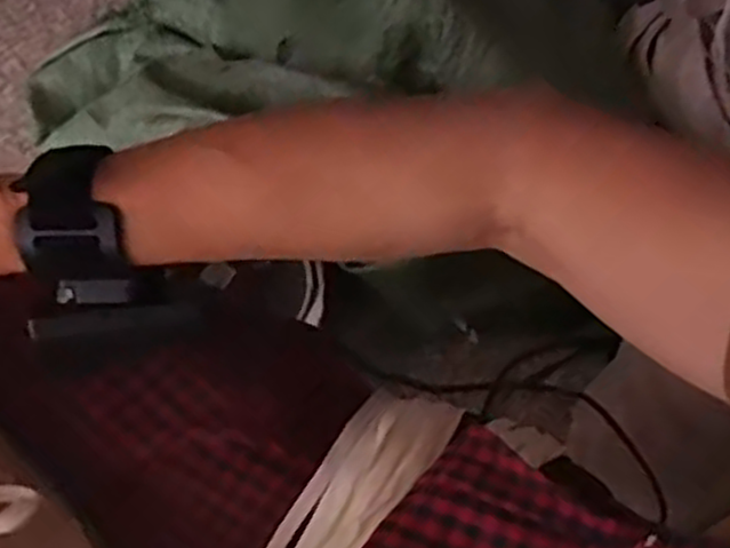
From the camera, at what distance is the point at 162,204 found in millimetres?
322

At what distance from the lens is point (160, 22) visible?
0.959m

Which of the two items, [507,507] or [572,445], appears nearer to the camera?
[507,507]

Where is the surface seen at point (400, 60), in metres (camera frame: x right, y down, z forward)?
(0.034, -0.194, 0.763)

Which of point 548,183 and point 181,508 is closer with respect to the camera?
point 548,183

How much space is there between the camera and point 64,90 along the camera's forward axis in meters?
0.972

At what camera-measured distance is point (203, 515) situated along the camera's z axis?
0.414 m

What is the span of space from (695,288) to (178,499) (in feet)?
0.873

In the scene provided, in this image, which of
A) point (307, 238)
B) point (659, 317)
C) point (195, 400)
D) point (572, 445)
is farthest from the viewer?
point (572, 445)

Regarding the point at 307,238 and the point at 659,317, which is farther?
the point at 307,238

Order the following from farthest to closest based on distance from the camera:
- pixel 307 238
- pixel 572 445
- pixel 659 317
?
pixel 572 445 > pixel 307 238 > pixel 659 317

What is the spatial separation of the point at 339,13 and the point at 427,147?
571mm

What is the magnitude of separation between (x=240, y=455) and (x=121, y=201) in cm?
14.3

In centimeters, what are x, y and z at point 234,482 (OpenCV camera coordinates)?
(-5.9, 9.7, 41.0)

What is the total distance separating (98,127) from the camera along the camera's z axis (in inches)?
31.65

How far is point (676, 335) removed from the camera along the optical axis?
0.274m

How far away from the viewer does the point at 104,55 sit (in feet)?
3.285

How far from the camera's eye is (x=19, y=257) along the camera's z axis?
1.087 ft

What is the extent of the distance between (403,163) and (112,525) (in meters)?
0.254

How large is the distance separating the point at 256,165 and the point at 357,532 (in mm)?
173

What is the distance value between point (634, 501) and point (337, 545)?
0.512m

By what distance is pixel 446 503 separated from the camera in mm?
333

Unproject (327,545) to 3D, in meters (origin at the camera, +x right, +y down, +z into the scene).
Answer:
(-0.015, 0.121, 0.386)
